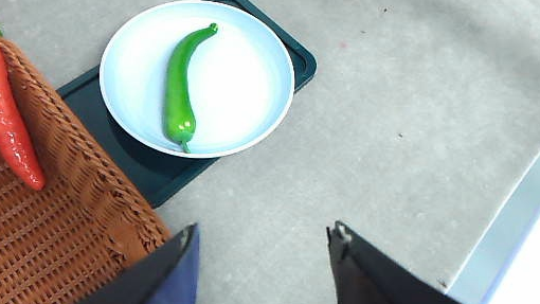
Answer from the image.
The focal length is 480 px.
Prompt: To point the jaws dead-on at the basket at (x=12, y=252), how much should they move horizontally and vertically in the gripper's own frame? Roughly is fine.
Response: left by 8 inches; down by 6 inches

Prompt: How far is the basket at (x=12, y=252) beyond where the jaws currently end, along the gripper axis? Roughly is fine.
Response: around 9 inches

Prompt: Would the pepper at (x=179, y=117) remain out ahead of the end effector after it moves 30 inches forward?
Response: no

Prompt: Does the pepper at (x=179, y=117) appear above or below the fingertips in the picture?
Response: above

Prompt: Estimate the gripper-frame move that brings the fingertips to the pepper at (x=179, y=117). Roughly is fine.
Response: left by 3 inches; down by 3 inches; forward by 13 inches

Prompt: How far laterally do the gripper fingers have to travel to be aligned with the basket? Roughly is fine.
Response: left by 8 inches

